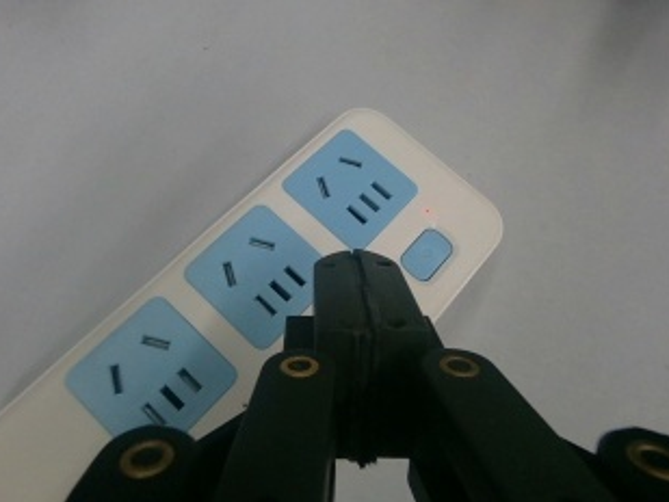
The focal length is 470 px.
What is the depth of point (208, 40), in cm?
20.7
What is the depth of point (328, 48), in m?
0.212
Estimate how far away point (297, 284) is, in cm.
14.3
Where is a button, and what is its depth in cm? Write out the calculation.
Location: (427, 256)
Opposite edges: (412, 242), (440, 266)
Span in pixels = sqrt((440 - 412)**2 + (266 - 242)**2) = 37 px
True span ~ 1.2 cm
Distance = focal length * true span / span in pixels = 470 * 1.2 / 37 = 15.2 cm
